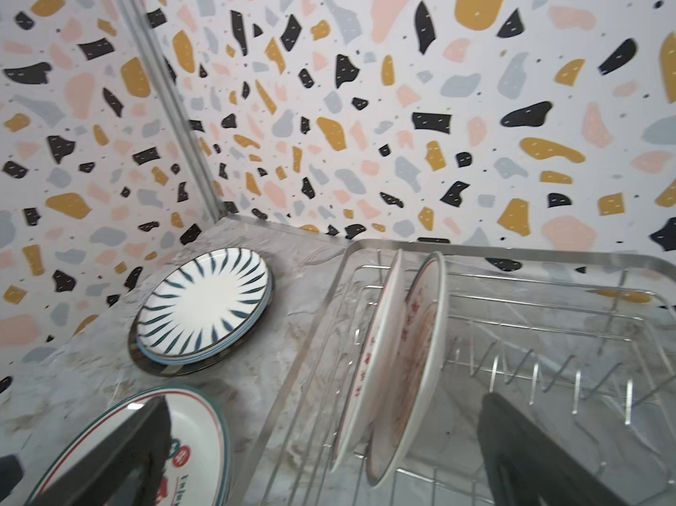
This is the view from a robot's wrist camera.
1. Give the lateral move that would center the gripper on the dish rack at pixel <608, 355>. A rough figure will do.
31 centimetres right
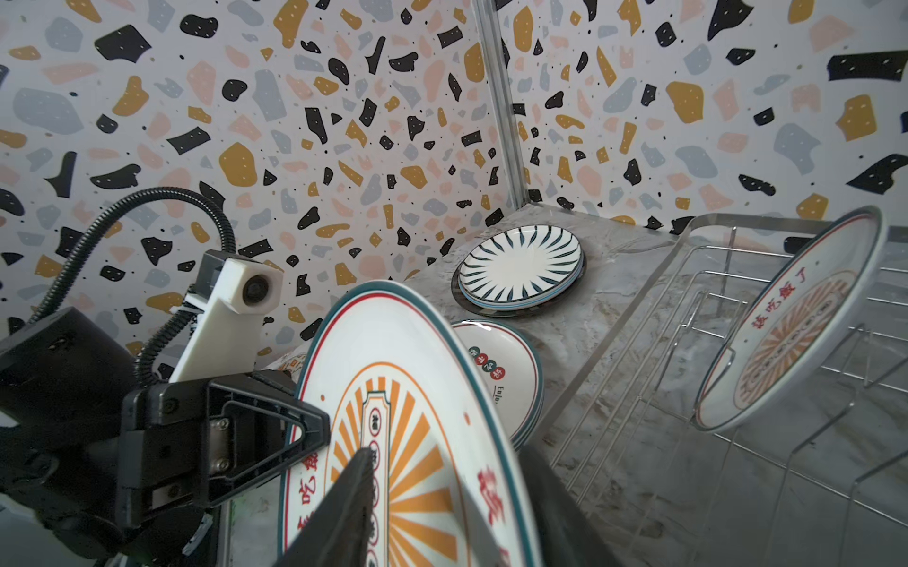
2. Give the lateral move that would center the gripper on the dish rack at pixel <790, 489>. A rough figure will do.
26 centimetres right
